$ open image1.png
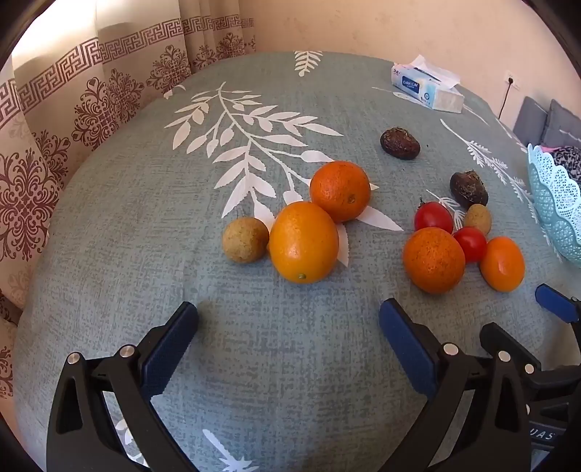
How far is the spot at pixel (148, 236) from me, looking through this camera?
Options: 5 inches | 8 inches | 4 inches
5 inches

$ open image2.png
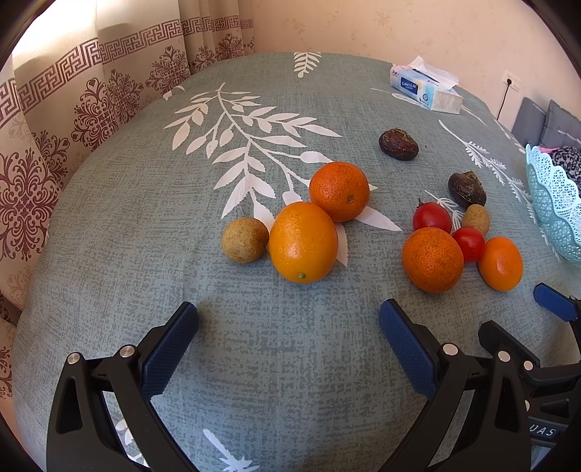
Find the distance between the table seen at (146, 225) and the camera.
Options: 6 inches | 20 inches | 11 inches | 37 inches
6 inches

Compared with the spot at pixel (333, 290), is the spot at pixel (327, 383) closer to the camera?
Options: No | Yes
Yes

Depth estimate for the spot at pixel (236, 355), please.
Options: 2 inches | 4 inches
4 inches

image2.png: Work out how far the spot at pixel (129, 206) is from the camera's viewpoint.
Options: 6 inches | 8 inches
6 inches

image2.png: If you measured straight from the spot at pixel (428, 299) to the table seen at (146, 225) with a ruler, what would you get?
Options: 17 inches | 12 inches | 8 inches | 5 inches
8 inches

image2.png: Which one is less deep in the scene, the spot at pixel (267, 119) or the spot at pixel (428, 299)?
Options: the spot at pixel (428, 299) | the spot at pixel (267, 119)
the spot at pixel (428, 299)

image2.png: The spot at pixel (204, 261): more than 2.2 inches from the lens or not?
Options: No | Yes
Yes

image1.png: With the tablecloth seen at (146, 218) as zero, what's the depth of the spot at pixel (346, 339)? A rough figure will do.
-2 inches

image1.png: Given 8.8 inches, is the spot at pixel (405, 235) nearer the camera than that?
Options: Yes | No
Yes

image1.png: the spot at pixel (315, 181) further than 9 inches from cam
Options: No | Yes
No

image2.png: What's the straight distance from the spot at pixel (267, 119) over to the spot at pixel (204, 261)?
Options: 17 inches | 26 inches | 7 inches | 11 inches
7 inches

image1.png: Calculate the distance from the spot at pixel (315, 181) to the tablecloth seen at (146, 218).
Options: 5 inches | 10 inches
5 inches

